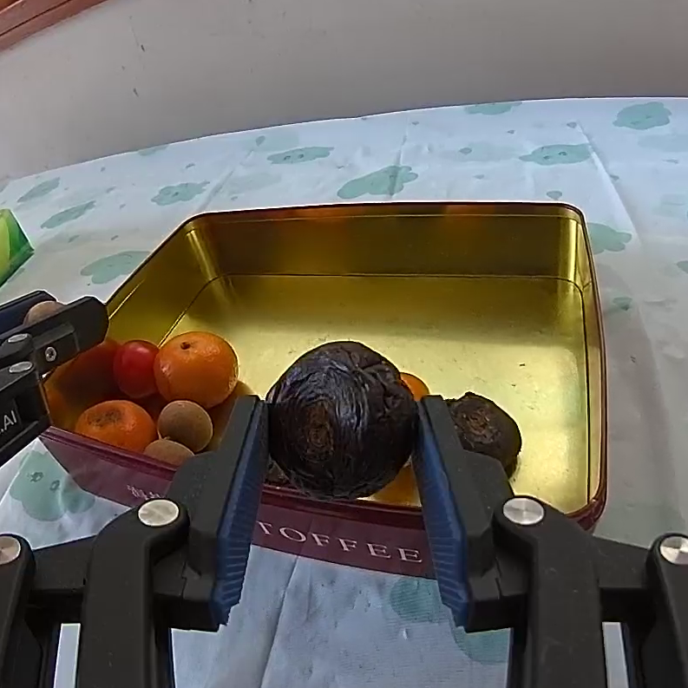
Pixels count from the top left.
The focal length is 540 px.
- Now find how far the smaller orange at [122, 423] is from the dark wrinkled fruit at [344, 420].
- Approximately 0.153 m
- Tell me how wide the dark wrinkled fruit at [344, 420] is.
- Approximately 0.033 m
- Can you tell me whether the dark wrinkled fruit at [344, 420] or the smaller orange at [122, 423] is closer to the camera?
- The dark wrinkled fruit
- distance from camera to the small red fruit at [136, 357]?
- Approximately 0.264 m
